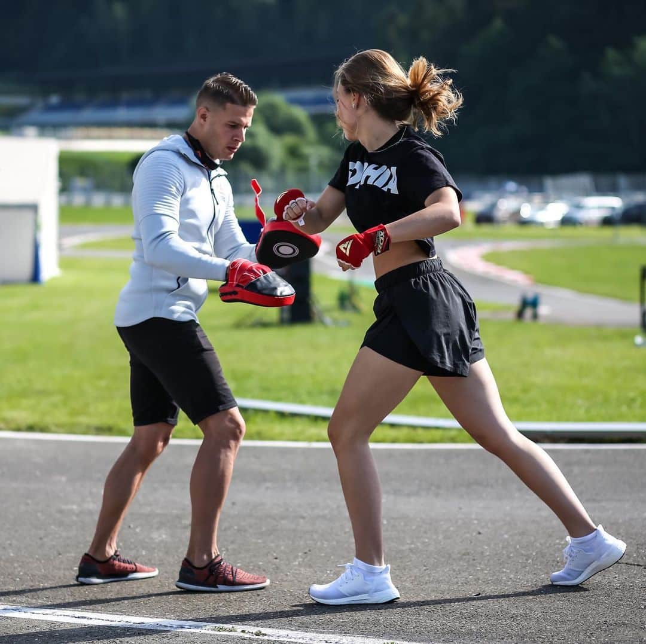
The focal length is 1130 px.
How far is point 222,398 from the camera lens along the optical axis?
13.8 feet

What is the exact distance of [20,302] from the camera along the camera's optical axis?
66.0ft

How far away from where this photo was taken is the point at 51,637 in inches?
148

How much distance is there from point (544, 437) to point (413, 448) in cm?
92

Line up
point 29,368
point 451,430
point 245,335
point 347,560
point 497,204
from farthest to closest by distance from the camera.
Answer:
point 497,204 → point 245,335 → point 29,368 → point 451,430 → point 347,560

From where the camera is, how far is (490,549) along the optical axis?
192 inches

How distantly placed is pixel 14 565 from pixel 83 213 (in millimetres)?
66465

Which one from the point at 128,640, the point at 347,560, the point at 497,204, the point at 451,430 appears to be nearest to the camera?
the point at 128,640

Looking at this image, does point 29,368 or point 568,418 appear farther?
point 29,368

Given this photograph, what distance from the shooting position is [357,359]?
401cm

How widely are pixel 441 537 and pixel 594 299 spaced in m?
17.4

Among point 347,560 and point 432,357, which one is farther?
point 347,560

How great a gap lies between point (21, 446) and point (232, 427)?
348 cm

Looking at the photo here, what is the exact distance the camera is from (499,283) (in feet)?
85.5

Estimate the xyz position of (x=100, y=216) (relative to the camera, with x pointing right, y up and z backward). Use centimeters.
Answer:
(-1327, 629, -6719)

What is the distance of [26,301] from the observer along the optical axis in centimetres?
2027

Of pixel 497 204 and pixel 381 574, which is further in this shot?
pixel 497 204

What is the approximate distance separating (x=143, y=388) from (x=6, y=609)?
0.96 meters

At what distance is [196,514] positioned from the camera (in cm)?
426

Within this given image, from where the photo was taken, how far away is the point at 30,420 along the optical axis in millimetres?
8219

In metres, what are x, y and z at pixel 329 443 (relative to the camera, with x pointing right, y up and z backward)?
(0.04, -0.80, -7.38)

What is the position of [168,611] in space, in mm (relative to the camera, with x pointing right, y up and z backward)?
(-556, -1041, -4047)

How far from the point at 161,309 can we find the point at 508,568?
1.74 metres
